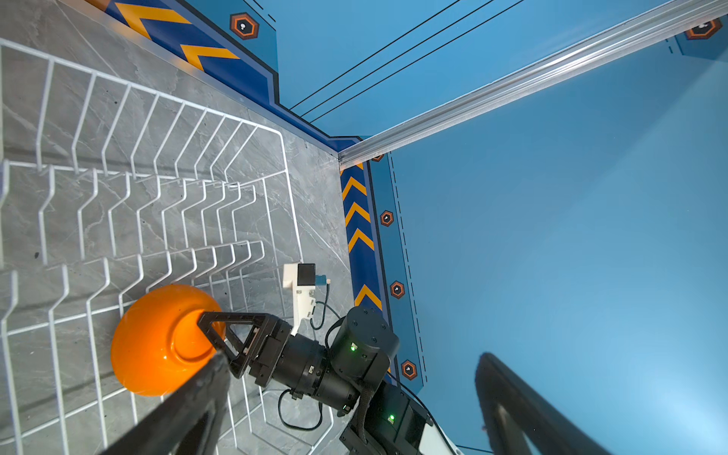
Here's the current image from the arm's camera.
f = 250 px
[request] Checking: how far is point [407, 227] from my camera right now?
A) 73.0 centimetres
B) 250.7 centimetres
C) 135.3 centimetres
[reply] A) 73.0 centimetres
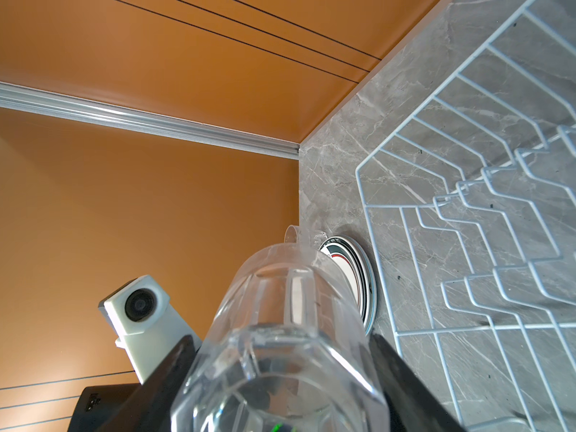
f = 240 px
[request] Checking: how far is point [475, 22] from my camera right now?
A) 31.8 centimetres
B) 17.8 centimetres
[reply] A) 31.8 centimetres
